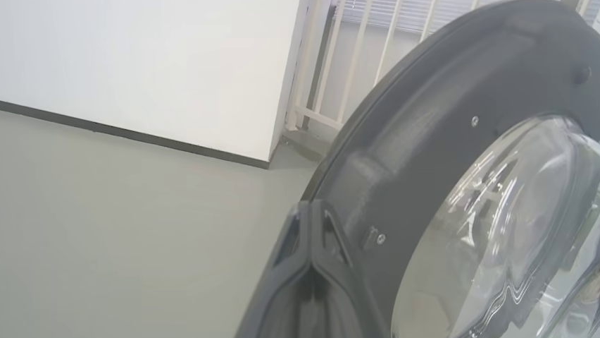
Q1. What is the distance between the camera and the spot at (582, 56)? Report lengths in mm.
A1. 251 mm.

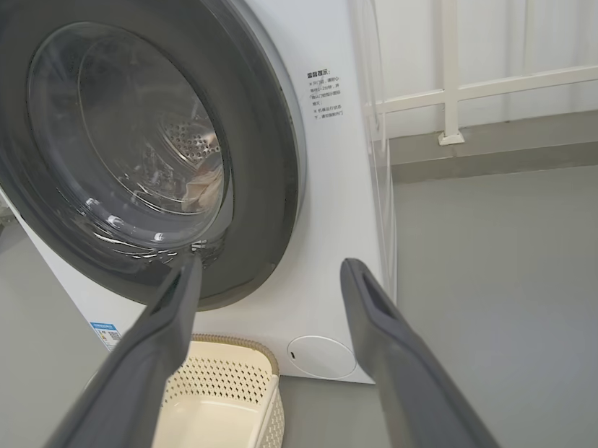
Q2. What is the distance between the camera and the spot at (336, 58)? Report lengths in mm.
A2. 320 mm.

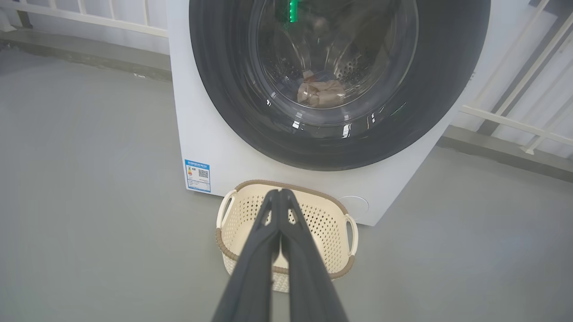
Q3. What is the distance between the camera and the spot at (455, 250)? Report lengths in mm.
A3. 647 mm.

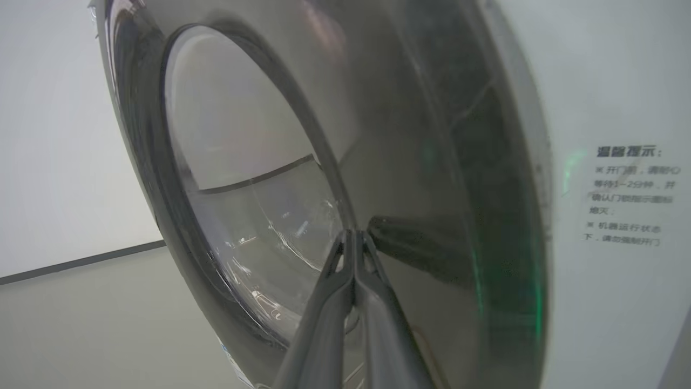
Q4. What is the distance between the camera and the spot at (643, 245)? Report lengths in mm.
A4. 91 mm.

